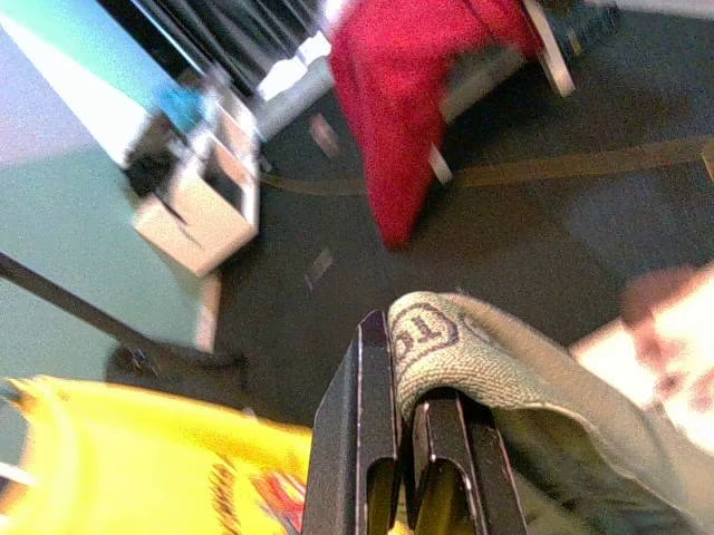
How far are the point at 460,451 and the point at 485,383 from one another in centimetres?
1.3

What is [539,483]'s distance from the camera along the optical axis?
3.55 inches

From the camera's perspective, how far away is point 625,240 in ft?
3.061

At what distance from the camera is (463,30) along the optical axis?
1.060 metres

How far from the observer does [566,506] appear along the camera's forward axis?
0.093 metres

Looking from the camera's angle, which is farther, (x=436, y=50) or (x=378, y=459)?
(x=436, y=50)

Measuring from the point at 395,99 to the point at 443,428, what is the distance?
114.2cm

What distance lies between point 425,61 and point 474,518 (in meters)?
1.153

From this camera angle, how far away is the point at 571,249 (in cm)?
99.1

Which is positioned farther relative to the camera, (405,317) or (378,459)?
(405,317)

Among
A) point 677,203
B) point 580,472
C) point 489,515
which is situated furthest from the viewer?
point 677,203

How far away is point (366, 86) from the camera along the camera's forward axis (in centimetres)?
120.6

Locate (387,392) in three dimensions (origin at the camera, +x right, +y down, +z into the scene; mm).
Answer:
(5, 21, 75)

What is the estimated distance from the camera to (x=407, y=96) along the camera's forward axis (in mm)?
1105

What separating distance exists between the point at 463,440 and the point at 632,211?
1.058m

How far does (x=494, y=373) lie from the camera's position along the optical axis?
0.077 meters

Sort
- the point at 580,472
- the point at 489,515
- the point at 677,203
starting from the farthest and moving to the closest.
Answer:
1. the point at 677,203
2. the point at 580,472
3. the point at 489,515

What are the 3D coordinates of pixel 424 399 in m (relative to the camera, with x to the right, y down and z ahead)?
(0.011, 0.022, 0.075)

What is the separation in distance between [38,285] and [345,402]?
51.2 cm

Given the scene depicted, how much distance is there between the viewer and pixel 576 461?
8.7cm

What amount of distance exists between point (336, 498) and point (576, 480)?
0.054 metres

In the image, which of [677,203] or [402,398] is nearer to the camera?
[402,398]

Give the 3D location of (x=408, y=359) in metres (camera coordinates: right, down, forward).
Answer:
(0.008, 0.016, 0.080)
